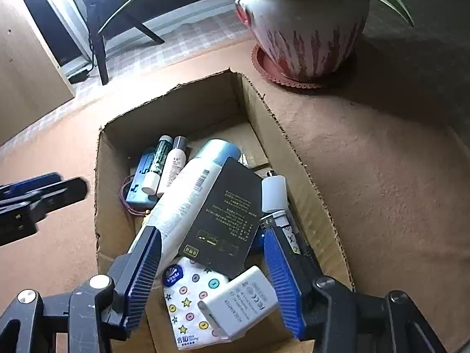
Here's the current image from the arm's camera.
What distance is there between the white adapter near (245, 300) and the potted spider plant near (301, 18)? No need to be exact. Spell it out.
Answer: Twenty-five centimetres
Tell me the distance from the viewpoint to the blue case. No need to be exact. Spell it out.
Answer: Twenty-seven centimetres
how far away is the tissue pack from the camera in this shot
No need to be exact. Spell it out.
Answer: Eighteen centimetres
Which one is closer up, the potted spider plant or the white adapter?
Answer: The white adapter
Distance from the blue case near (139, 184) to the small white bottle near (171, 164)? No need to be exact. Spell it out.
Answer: Four centimetres
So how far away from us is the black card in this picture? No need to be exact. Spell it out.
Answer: Twenty-one centimetres
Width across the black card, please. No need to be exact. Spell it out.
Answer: Five centimetres
